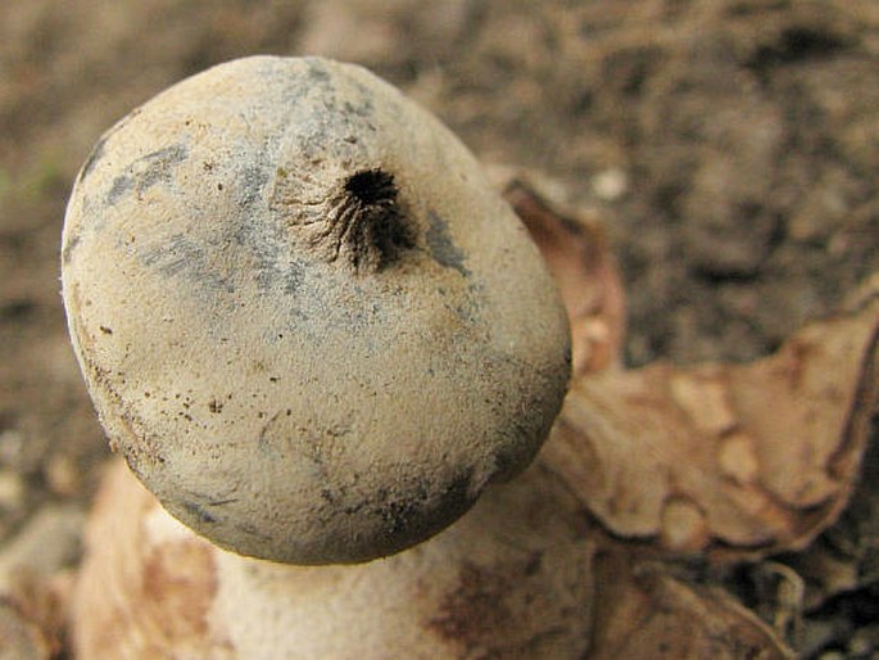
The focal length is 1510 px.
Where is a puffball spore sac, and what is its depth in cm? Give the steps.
Location: (308, 311)
Endpoints: (131, 114), (477, 496)
Span in the image = sqrt((477 - 131)**2 + (496 - 114)**2) = 515 px
Real span ~ 2.1 cm
Depth = focal length * real span / span in the image = 1510 * 2.1 / 515 = 6.2 cm
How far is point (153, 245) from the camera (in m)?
0.061
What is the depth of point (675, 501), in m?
0.086
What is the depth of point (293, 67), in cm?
6.6
